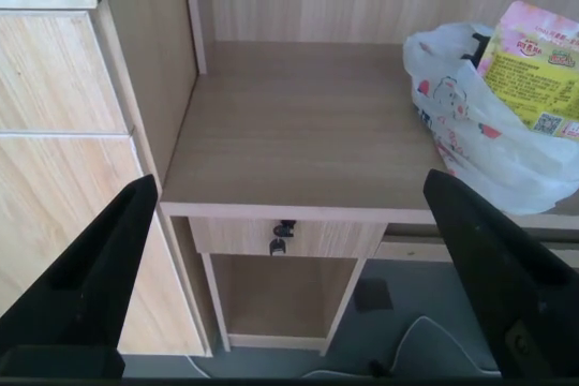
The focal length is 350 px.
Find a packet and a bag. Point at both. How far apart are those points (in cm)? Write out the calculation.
Packet: at (538, 69), depth ≈ 42.2 cm
Bag: at (526, 167), depth ≈ 40.4 cm
Gap in the image plane ≈ 12.5 cm
Depth gap = 42.2 - 40.4 = 1.8 cm
Total distance = √(gap in the image plane² + depth gap²) = √(12.5² + 1.8²) = 12.6 cm
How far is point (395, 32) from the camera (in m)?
0.710
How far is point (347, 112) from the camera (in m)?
0.588
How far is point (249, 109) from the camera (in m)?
0.590
